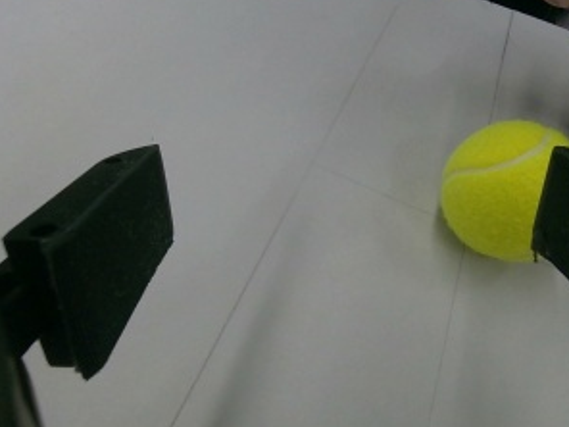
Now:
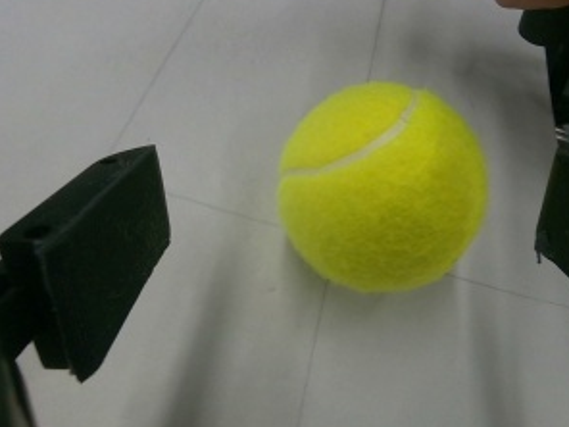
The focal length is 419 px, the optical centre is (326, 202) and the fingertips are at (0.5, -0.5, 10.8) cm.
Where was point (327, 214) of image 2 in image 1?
[488, 196]
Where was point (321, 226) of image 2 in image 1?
[482, 205]
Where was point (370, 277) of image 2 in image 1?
[497, 249]
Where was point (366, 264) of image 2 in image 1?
[496, 239]
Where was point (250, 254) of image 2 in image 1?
[410, 229]
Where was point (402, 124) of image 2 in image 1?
[542, 146]
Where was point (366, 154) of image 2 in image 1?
[517, 161]
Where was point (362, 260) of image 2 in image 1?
[494, 236]
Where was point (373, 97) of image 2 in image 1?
[520, 128]
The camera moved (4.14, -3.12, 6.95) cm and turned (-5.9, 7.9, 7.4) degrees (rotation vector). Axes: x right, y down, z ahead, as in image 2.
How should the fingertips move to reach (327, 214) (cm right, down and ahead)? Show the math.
Same point in image 1: (488, 196)
Lens distortion: small
Without the rotation = (488, 196) rotated by (5.9, -7.9, -7.4) degrees = (421, 137)
Disparity in x = 421 - 327 = 94 px
Pixels from centre = 421 - 326 = 95 px
Depth = (focal length · move right - pixels from centre · move ahead) / disparity = (419 · 4.14 - 95 · 6.95) / 94 = (1734.66 - 660.25) / 94 = 1074.41 / 94 = 11.4 cm
Right of the camera = (x - centre x) · depth / focal length = (327 - 326) · 11.4 / 419 = 0.0 cm
Down from the camera = (y - centre y) · depth / focal length = (214 - 202) · 11.4 / 419 = 0.3 cm
From the fingertips = (right, down, depth) - fingertips = (0.0, 0.3, 11.4) - (0.5, -0.5, 10.8) = (-0.5, 0.8, 0.6) cm
Is that point where the fingertips would close? yes
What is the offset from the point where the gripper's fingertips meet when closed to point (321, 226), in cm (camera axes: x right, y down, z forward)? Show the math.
Same point in image 1: (482, 205)
Lens distortion: small
Without the rotation = (482, 205) rotated by (5.9, -7.9, -7.4) degrees = (416, 147)
Disparity in x = 416 - 321 = 95 px
Pixels from centre = 416 - 326 = 90 px
Depth = (focal length · move right - pixels from centre · move ahead) / disparity = (419 · 4.14 - 90 · 6.95) / 95 = (1734.66 - 625.5) / 95 = 1109.16 / 95 = 11.7 cm
Right of the camera = (x - centre x) · depth / focal length = (321 - 326) · 11.7 / 419 = -0.1 cm
Down from the camera = (y - centre y) · depth / focal length = (226 - 202) · 11.7 / 419 = 0.7 cm
From the fingertips = (right, down, depth) - fingertips = (-0.1, 0.7, 11.7) - (0.5, -0.5, 10.8) = (-0.6, 1.2, 0.9) cm
Is that point where the fingertips would close? maybe
